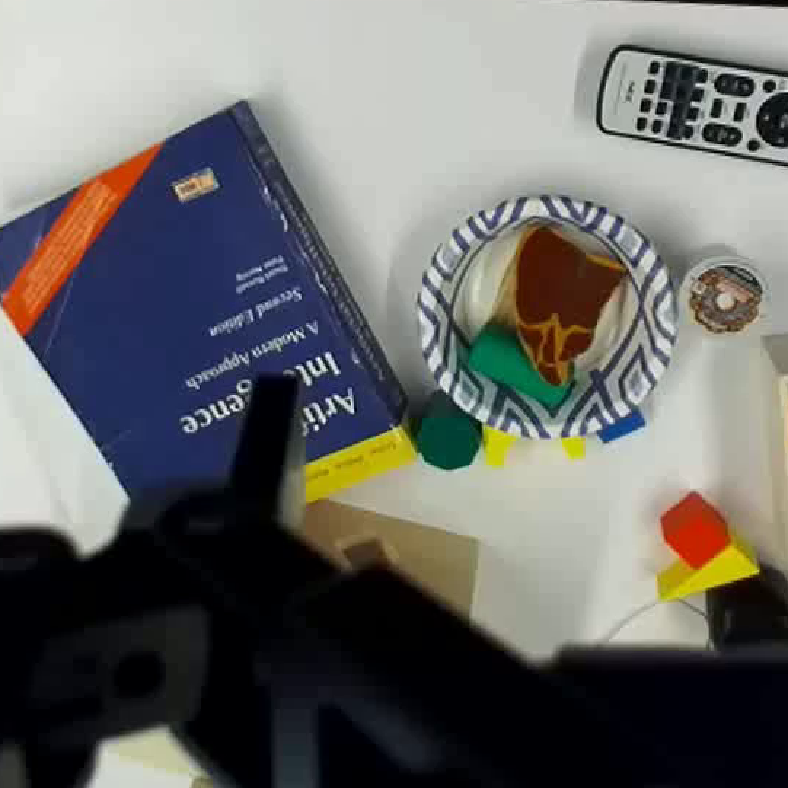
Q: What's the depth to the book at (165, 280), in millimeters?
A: Somewhere near 639 mm.
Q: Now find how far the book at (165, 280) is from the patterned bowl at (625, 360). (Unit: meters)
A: roughly 0.278 m
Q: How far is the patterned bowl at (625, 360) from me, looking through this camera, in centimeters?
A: The patterned bowl at (625, 360) sits about 63.3 cm away.
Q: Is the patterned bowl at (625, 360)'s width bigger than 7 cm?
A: yes
